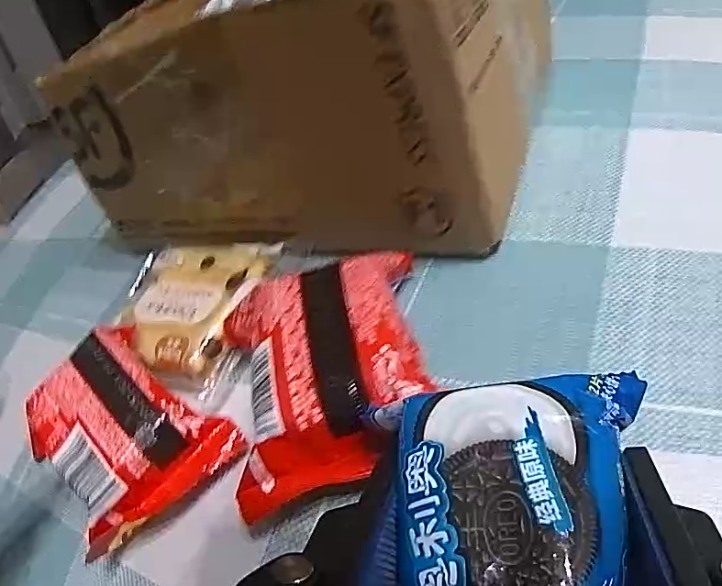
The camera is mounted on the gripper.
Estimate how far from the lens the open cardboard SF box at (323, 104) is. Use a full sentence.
Along the camera's viewing axis, the open cardboard SF box at (323, 104) is 6.3 inches out.
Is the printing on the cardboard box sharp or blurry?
Somewhat blurry
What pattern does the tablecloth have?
Checks in pale blue-green and white
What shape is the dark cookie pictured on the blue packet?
Round
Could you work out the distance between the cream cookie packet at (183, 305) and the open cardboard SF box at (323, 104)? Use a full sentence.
The vector from the cream cookie packet at (183, 305) to the open cardboard SF box at (323, 104) has a length of 3.6 inches.
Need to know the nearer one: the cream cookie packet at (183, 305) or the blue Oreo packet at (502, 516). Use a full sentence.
The nearer to the camera, of the cream cookie packet at (183, 305) and the blue Oreo packet at (502, 516), is the blue Oreo packet.
